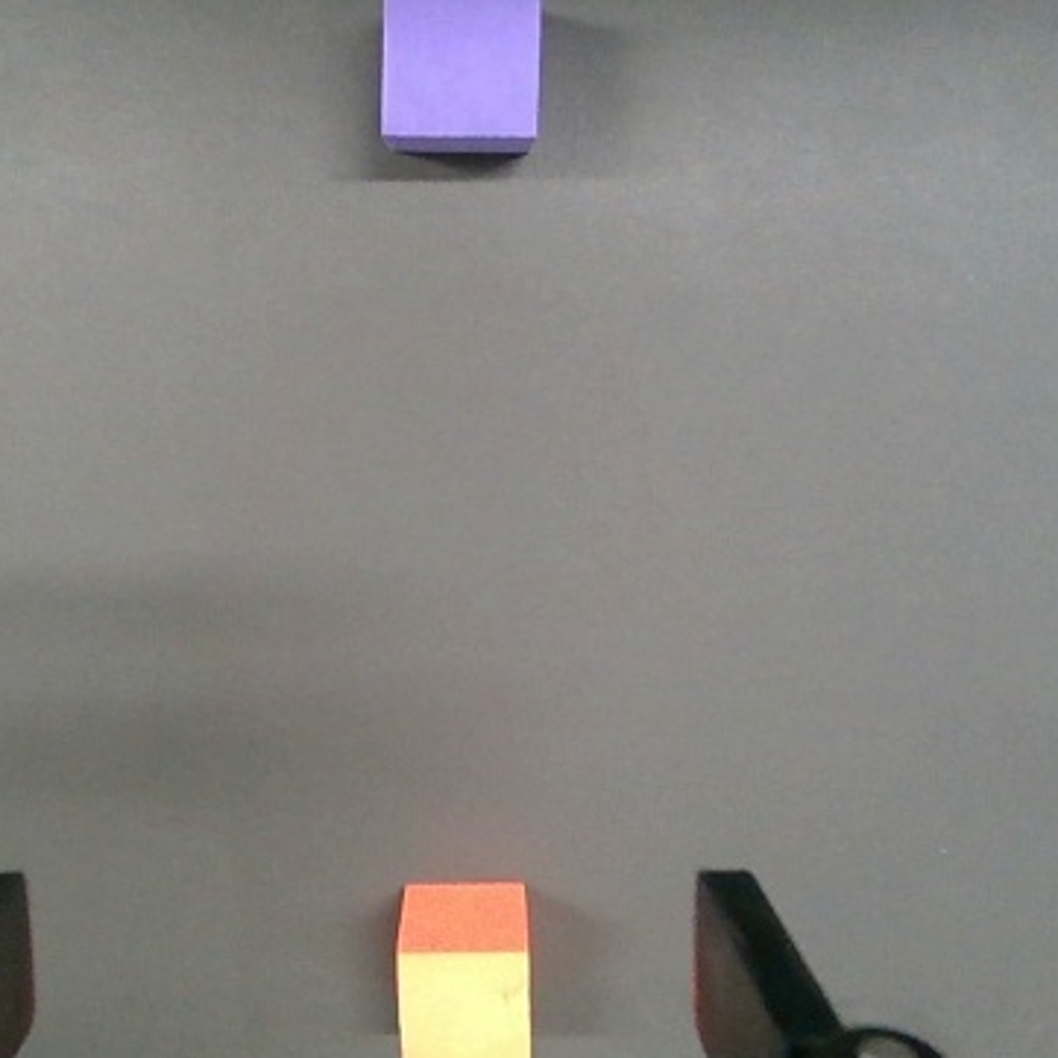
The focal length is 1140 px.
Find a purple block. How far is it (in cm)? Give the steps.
Pixel: (464, 65)
Edges: (382, 64), (540, 64)
Size in pixels = 540 - 382 = 158 px
True size ~ 6.2 cm
Depth = focal length * true size / size in pixels = 1140 * 6.2 / 158 = 44.7 cm
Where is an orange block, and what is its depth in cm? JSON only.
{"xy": [464, 980], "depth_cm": 51.8}
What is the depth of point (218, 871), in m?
0.578
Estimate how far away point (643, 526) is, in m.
0.529
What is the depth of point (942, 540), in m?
0.523
